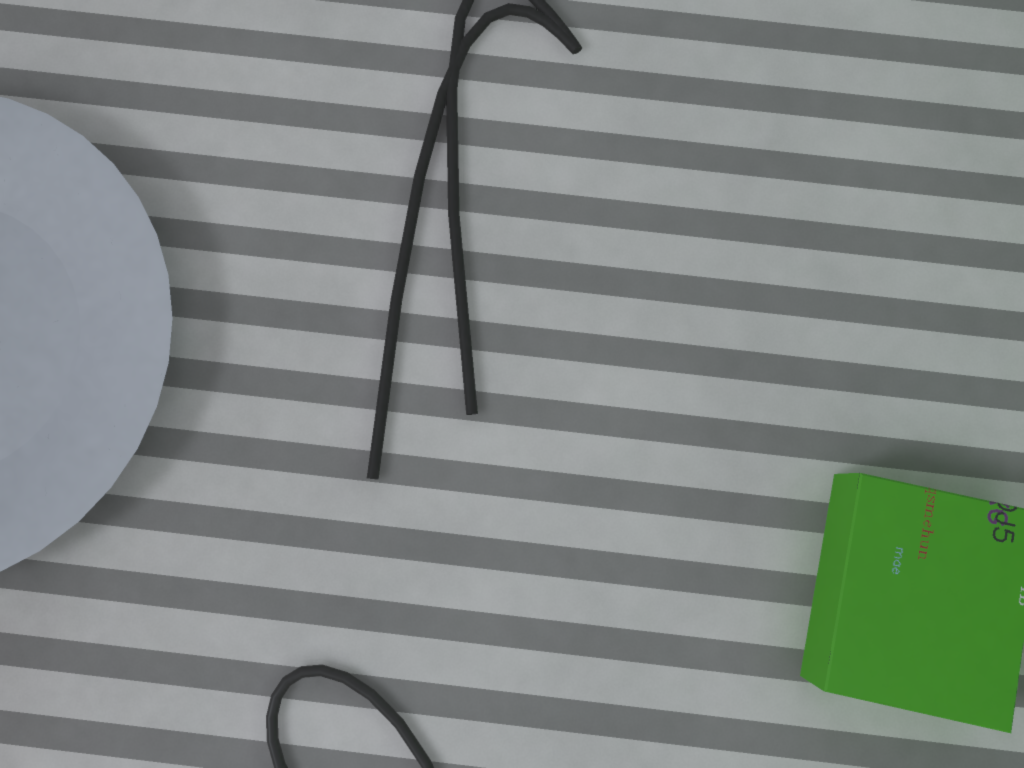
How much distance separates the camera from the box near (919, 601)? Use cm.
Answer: 31.9
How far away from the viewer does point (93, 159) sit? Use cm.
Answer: 35.2
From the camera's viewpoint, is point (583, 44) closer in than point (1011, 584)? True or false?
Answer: false
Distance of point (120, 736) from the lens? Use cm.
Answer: 34.0
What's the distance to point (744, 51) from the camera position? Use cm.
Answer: 37.7
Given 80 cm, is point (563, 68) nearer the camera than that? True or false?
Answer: true
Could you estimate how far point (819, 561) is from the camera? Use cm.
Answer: 34.8
